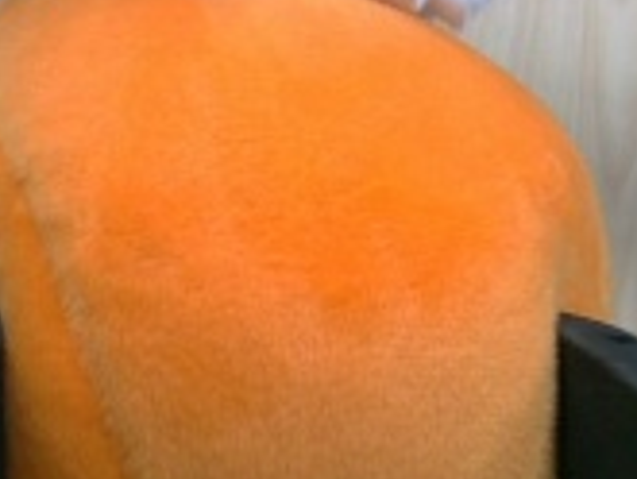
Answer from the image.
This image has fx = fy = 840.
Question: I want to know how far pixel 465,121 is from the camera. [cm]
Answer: 10 centimetres or so.

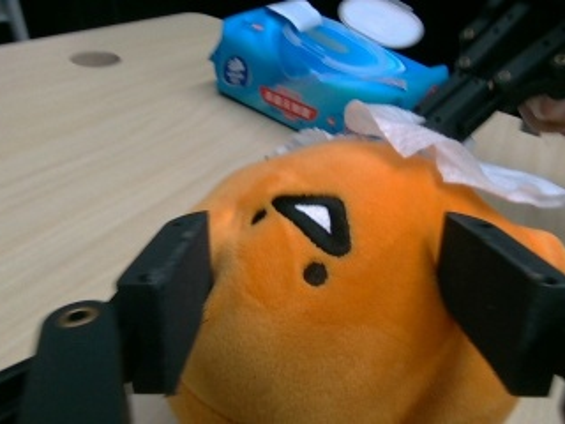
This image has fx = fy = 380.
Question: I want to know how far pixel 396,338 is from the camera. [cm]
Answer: 9 centimetres or so.

